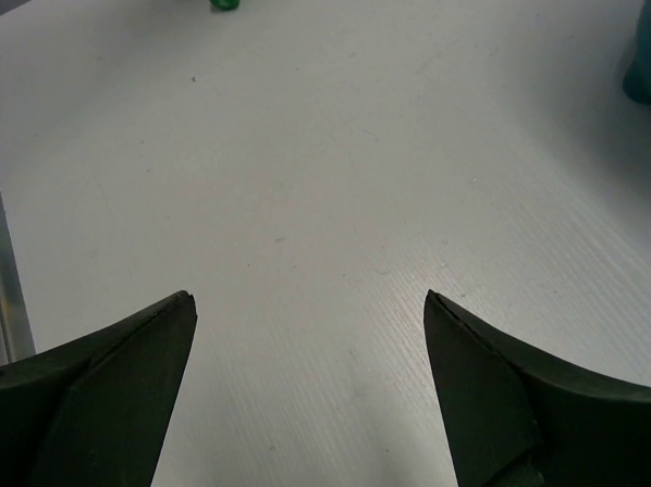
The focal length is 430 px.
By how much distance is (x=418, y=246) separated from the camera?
1.001 feet

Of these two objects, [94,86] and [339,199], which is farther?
[94,86]

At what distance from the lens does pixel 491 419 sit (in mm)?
89

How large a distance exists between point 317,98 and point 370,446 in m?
0.28

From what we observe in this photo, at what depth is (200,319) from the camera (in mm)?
311

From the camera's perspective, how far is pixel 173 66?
16.82 inches

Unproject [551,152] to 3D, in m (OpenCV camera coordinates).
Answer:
(0.169, -0.068, 0.318)

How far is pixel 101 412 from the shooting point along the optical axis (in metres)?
0.09

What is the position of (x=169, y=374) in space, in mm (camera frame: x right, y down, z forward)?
(-46, 39, 124)

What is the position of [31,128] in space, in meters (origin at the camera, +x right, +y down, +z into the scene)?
(-0.294, -0.115, 0.426)

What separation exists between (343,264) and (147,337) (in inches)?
8.22

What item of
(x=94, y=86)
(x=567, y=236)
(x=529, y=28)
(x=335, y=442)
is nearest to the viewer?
(x=335, y=442)

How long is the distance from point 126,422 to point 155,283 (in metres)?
0.25

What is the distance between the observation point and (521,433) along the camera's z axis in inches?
2.95

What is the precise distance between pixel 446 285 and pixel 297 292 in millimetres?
104

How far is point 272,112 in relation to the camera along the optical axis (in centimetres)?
38.0

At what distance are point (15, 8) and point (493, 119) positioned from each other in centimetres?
57.6

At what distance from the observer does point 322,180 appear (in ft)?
1.12

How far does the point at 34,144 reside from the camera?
0.42 m

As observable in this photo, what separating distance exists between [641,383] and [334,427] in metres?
0.18

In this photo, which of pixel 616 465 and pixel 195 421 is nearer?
pixel 616 465

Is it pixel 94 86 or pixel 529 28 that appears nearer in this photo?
pixel 529 28

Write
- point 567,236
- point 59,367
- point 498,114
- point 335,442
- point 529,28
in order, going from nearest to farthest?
point 59,367, point 335,442, point 567,236, point 498,114, point 529,28
